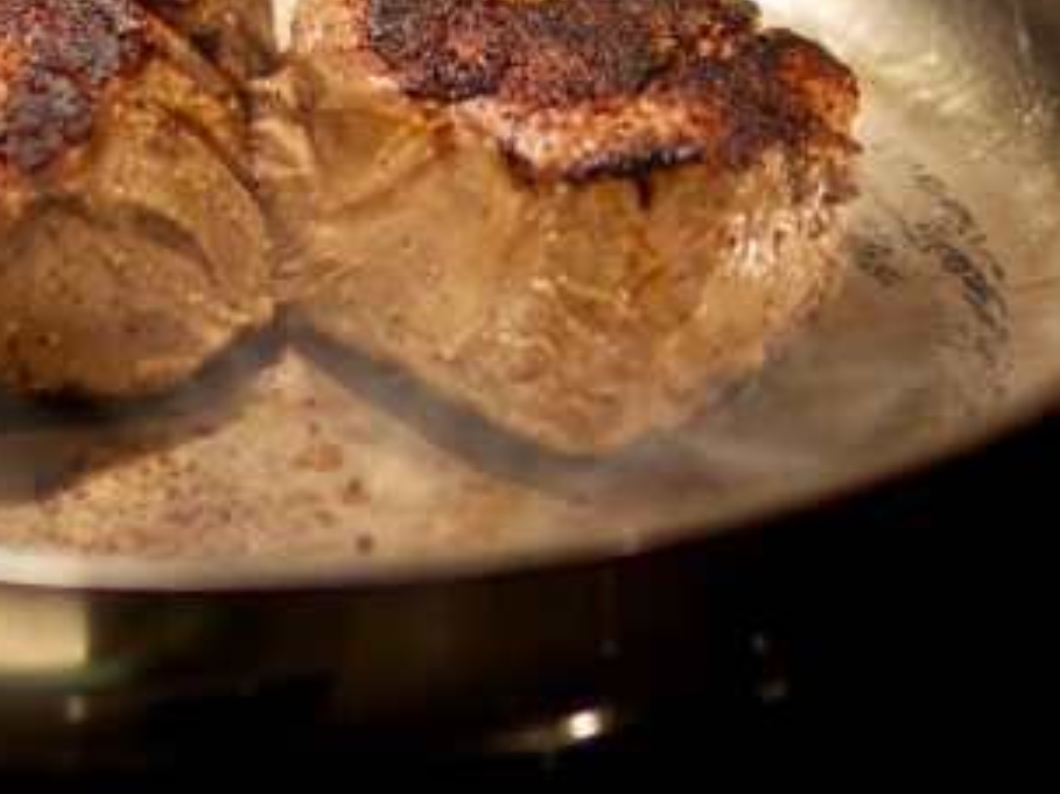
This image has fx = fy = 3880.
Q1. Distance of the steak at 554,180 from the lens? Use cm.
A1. approx. 51.4cm

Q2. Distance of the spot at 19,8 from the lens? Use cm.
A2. approx. 53.8cm

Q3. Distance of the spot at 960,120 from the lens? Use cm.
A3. approx. 60.2cm

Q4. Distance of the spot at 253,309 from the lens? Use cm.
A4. approx. 53.8cm

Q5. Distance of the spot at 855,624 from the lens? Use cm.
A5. approx. 45.2cm

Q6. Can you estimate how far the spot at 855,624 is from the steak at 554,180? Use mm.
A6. approx. 85mm

